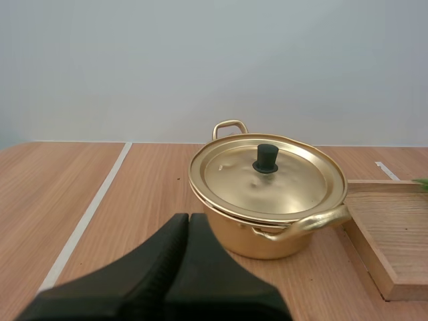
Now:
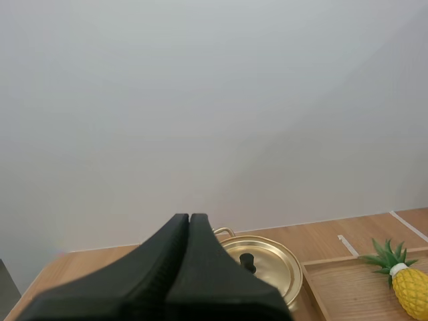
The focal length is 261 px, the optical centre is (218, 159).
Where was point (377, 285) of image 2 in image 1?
out of view
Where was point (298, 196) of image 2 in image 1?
[330, 111]
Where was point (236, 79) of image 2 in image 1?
out of view
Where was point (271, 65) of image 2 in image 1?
out of view
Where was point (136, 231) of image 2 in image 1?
[119, 128]
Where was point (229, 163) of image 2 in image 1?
[251, 46]
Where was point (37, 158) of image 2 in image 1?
out of view
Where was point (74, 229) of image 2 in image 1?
[41, 114]
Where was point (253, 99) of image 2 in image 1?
out of view
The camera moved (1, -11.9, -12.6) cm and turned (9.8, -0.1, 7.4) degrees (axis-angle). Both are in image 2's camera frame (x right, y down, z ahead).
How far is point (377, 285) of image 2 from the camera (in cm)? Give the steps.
Match in image 1: out of view, so can't triangulate
Depth ≈ 42.0 cm
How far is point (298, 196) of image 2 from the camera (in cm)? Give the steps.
Match in image 1: (330, 111)
Lens distortion: small
Corrected for the turn = (330, 111) rotated by (-9.8, 0.1, -7.4) degrees = (324, 142)
Disparity in y = 142 - 196 = -54 px
Pixels from centre = 142 - 159 = -17 px
Depth = (focal length · move down - pixels from centre · move ahead) / disparity = (261 · (-11.9) - (-17) · (-12.6)) / (-54) = (-3105.9 - 214.2) / (-54) = -3320.1 / (-54) = 61.5 cm
